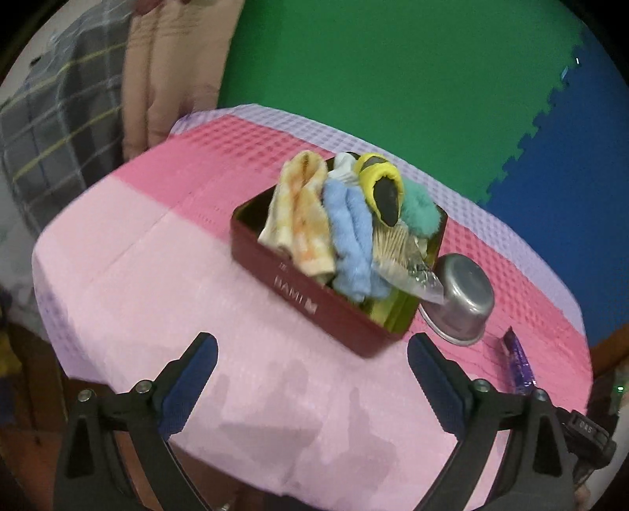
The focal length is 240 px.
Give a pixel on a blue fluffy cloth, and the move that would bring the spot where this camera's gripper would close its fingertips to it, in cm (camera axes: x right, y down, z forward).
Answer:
(352, 244), offset (3.3, -5.4, 6.9)

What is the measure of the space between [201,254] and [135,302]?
81mm

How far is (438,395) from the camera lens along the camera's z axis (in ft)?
0.24

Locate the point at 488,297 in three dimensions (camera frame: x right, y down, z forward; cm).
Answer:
(21.1, 3.7, 23.3)

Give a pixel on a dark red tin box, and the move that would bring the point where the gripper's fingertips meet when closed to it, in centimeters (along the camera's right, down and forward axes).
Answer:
(311,303), offset (-0.1, -0.5, 6.2)

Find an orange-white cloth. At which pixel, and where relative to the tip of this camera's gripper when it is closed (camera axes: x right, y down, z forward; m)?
(299, 220), offset (-0.011, -0.073, 0.067)

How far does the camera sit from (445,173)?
1.583 feet

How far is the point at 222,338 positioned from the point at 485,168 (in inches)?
23.96

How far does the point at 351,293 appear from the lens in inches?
7.71

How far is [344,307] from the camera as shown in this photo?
17.2cm

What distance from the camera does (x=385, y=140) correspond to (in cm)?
49.1

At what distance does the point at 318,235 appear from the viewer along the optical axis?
20.3 cm

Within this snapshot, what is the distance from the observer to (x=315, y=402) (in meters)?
0.17

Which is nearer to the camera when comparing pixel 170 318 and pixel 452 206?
pixel 170 318

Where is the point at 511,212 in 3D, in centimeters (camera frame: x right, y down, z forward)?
(50.6, -13.7, 45.0)

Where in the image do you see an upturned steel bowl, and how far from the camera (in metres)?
[460, 299], 0.224 metres

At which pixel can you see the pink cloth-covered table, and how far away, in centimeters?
(138, 275), 19.0 centimeters

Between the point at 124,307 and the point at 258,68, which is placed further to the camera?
the point at 258,68

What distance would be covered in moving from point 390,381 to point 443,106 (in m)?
0.53

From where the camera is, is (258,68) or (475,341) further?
(258,68)

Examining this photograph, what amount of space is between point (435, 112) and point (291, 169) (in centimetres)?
42.6

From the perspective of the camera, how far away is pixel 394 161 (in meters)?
0.47
